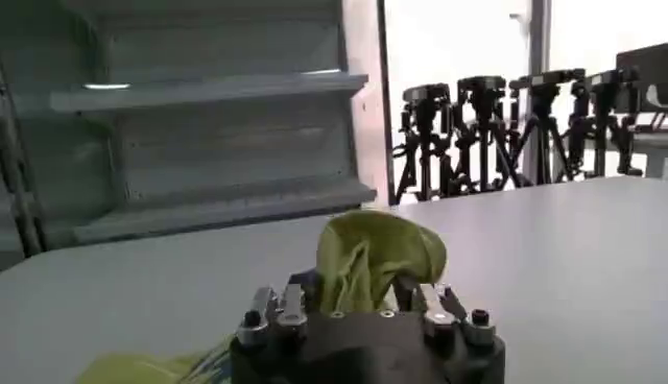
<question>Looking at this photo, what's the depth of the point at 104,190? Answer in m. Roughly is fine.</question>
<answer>About 1.2 m.</answer>
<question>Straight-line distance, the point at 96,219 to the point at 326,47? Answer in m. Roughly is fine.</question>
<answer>About 1.0 m.</answer>
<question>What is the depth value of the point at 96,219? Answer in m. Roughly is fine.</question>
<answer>About 1.1 m.</answer>
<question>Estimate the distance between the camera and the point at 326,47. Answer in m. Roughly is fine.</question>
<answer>About 1.4 m.</answer>
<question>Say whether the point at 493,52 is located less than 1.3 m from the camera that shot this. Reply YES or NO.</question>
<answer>NO.</answer>
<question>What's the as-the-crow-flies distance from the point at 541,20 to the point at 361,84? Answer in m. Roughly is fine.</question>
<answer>About 1.3 m.</answer>
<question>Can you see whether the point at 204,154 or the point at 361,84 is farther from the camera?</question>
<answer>The point at 204,154.</answer>
